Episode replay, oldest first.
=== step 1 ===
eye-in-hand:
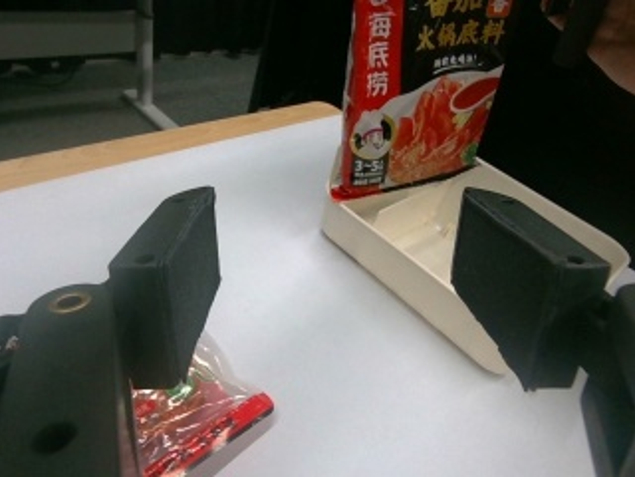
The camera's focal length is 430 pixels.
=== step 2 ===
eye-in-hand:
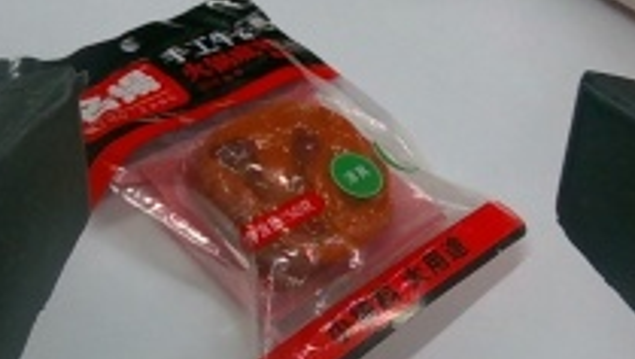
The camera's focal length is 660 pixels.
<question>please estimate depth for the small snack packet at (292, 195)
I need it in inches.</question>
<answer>About 8 inches</answer>
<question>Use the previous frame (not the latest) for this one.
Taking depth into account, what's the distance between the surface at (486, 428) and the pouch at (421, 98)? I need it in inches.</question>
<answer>About 10 inches</answer>
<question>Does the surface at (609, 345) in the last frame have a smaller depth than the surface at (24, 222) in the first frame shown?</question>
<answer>Yes</answer>
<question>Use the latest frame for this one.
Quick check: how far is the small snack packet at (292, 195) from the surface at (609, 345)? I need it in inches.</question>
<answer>About 4 inches</answer>
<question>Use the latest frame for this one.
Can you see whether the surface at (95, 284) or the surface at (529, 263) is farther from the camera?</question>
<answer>The surface at (529, 263)</answer>
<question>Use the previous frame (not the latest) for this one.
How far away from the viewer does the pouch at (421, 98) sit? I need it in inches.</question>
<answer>About 14 inches</answer>
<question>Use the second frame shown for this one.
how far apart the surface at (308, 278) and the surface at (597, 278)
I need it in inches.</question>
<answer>About 4 inches</answer>
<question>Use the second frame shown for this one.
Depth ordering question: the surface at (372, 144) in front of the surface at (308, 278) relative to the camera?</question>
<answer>No</answer>
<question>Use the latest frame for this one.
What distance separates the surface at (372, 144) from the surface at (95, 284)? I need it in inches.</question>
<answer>About 4 inches</answer>
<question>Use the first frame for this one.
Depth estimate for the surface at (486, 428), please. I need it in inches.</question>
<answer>About 12 inches</answer>
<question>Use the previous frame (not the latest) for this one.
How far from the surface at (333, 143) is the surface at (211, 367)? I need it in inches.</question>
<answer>About 15 inches</answer>
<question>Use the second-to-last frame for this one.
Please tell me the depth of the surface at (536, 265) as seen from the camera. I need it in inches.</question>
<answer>About 3 inches</answer>
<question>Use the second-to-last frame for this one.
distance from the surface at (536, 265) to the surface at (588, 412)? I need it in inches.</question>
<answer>About 1 inch</answer>
